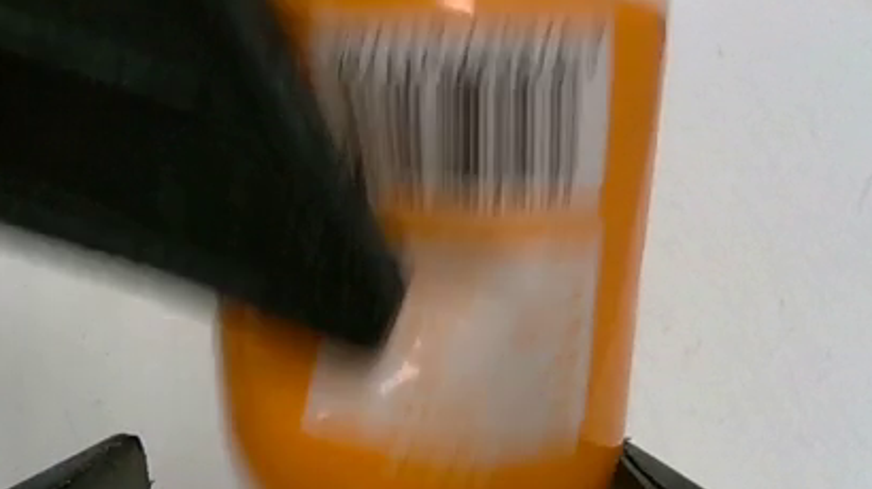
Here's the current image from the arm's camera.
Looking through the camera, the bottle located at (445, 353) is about 106 mm away.
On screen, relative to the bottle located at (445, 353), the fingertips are lower.
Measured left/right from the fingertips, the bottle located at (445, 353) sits 12 mm to the right.
